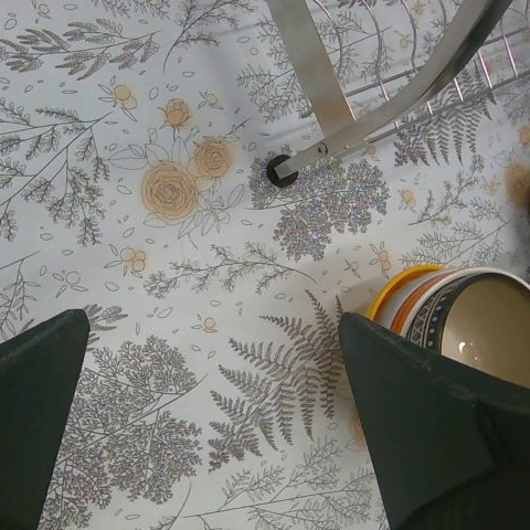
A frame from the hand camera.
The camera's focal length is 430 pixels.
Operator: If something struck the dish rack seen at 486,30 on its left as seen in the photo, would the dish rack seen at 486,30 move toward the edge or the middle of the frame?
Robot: The edge
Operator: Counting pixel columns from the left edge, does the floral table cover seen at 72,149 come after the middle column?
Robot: No
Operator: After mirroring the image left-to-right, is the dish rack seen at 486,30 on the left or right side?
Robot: Left
